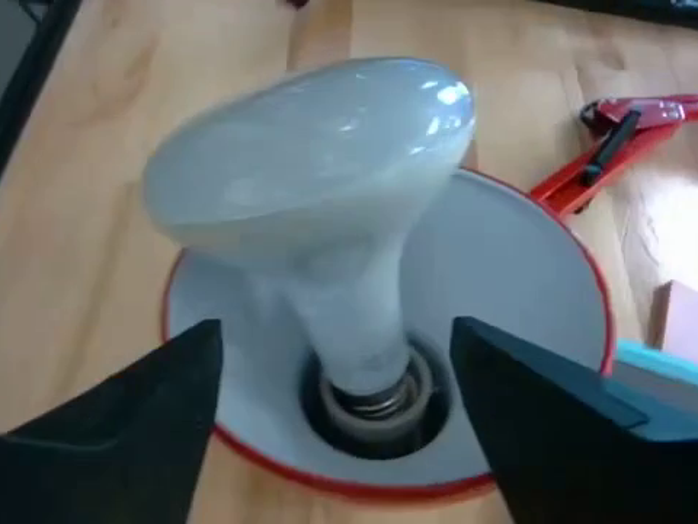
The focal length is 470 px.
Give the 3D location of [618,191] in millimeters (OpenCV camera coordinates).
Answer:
(189, -50, 349)

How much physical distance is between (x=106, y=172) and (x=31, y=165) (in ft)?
0.14

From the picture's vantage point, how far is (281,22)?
360 millimetres

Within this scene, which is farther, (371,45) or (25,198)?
(371,45)

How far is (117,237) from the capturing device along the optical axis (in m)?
0.26

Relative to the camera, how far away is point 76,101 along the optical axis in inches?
11.44

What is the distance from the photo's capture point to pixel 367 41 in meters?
0.37

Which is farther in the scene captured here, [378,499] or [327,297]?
[327,297]

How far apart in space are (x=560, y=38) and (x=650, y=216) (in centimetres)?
17.6

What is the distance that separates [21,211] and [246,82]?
0.17m

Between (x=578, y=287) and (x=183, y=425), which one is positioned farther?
(x=578, y=287)

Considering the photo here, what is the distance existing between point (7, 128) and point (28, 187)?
0.148 feet

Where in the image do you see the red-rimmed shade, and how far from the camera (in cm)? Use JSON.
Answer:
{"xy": [528, 277], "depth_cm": 15.4}

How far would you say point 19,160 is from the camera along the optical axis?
264 millimetres

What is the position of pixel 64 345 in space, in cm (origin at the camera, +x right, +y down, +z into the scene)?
(-14.3, 4.2, 22.7)

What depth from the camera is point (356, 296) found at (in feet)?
0.43

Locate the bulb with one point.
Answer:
(319,233)

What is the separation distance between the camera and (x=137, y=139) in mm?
288

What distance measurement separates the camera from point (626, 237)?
1.087 ft
